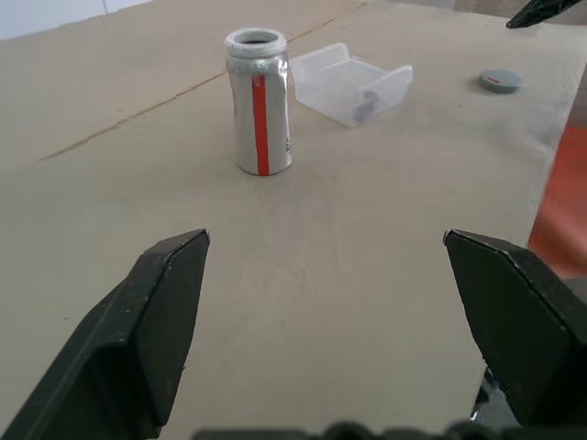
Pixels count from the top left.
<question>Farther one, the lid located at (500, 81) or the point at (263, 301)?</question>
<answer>the lid located at (500, 81)</answer>
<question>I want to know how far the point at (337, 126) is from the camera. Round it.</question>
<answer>14 inches</answer>
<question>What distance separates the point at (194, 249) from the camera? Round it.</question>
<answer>3 inches</answer>
